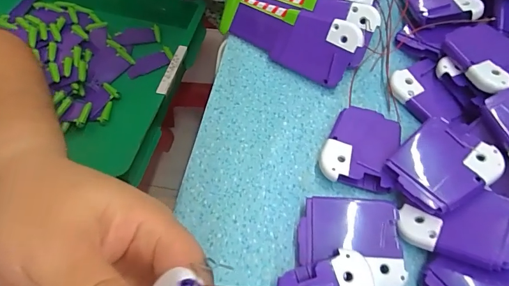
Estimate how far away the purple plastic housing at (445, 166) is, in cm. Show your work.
Edges: (409, 199), (475, 135)
Physical size ≈ 6.0 cm
Apparent size = sqrt((475 - 409)^2 + (199 - 135)^2) = 92 px
Focal length ≈ 350 px
Distance = focal length * physical size / apparent size = 350 * 6.0 / 92 = 22.8 cm
